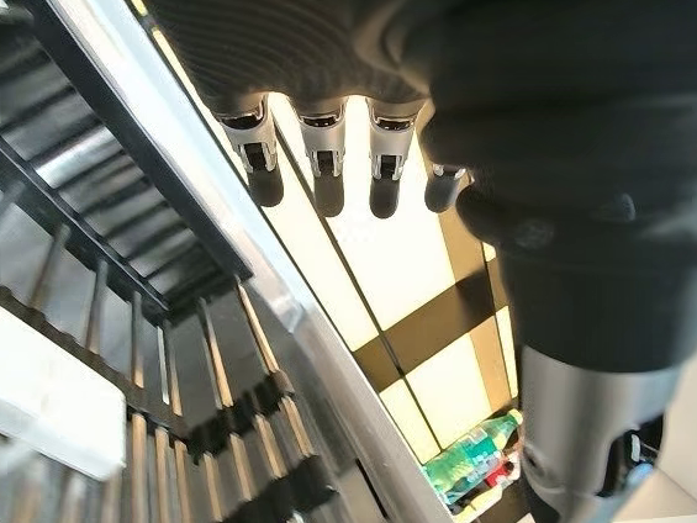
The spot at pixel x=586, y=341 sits 0.052 m from the camera.
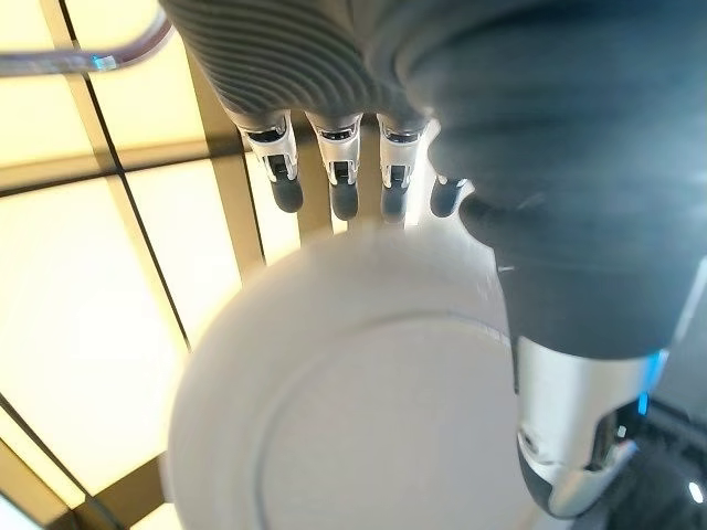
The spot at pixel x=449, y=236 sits 0.137 m from the camera.
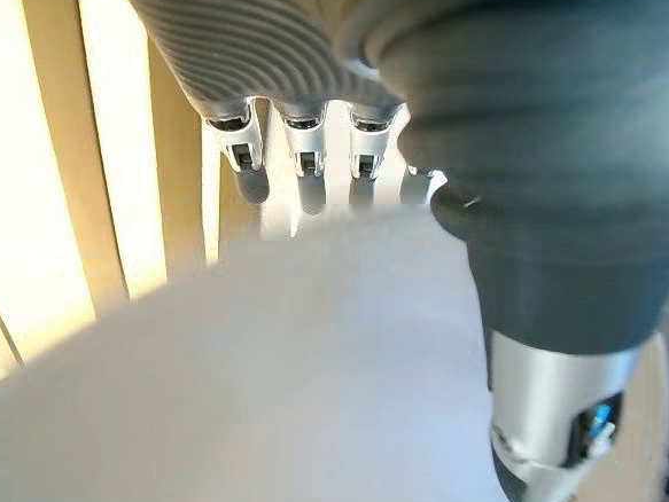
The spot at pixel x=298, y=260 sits 0.141 m from the camera.
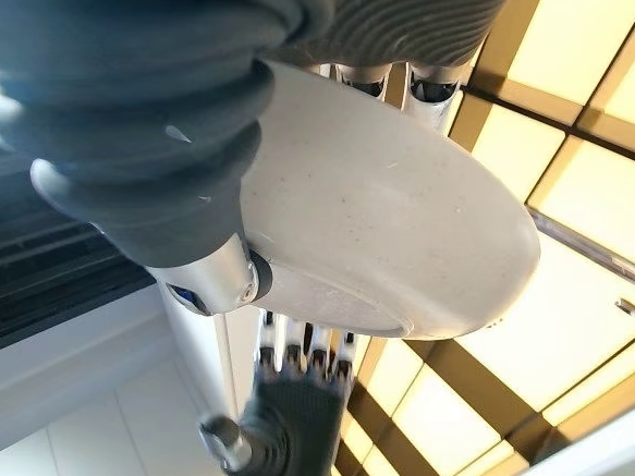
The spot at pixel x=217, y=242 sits 0.066 m from the camera.
